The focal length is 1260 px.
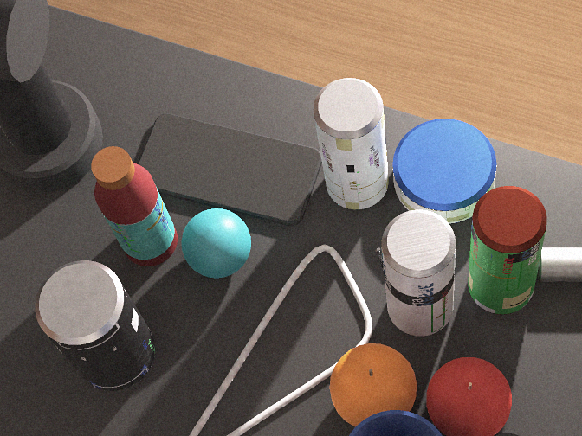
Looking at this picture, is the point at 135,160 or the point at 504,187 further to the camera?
the point at 135,160

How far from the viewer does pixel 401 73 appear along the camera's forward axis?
2023mm

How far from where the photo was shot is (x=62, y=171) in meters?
1.068

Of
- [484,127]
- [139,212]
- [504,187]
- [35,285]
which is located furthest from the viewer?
[484,127]

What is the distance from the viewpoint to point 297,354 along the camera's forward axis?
100.9 cm

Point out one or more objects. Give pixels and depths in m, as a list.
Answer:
- bottle [132,208]: 0.961 m
- can [95,324]: 0.906 m

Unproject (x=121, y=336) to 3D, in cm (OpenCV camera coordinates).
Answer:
(-12.5, 8.8, 93.1)

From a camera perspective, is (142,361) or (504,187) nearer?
(504,187)

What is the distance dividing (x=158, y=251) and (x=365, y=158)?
7.57 inches

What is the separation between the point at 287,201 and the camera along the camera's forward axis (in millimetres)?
1058

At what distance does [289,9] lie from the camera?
209.7 cm

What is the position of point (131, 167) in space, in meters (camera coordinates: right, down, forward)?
(-0.119, -0.038, 0.936)

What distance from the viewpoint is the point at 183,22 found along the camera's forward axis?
2107mm

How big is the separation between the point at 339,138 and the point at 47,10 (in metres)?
0.243

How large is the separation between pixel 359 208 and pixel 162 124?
0.193m

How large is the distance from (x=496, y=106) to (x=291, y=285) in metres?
1.030

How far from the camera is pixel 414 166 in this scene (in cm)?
103.0

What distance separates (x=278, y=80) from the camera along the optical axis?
111.8cm
